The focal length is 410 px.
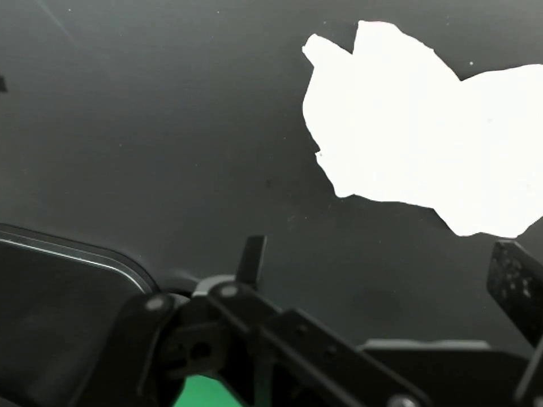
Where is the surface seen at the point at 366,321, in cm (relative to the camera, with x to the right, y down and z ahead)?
(11.1, 13.7, 47.5)

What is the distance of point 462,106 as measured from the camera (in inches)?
13.27

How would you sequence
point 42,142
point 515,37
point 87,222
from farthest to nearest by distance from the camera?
point 87,222 > point 42,142 > point 515,37

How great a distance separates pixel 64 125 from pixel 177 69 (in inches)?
6.13

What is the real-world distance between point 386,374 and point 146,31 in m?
0.388

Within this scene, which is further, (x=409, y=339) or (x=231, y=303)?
(x=409, y=339)

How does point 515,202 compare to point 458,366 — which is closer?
point 458,366

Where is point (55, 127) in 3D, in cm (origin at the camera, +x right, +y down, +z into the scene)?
(-23.1, -8.2, 46.7)

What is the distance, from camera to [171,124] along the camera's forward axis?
1.396ft

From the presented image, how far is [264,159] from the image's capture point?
414 mm

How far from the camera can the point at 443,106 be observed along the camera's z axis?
0.341 meters

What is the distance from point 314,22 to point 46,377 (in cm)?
40.3

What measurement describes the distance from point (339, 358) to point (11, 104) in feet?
1.656

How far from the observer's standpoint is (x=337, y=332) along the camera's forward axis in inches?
19.49

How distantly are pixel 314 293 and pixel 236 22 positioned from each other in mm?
295

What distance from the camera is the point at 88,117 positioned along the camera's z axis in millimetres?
449

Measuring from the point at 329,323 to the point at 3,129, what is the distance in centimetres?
43.3

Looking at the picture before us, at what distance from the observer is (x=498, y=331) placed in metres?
0.432

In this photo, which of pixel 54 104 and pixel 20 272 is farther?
pixel 20 272

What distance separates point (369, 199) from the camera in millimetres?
402

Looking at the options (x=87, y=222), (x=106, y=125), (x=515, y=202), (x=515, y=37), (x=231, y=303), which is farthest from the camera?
(x=87, y=222)

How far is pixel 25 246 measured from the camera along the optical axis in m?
0.551

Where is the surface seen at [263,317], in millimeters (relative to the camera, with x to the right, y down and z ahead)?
(-2, 27, 99)
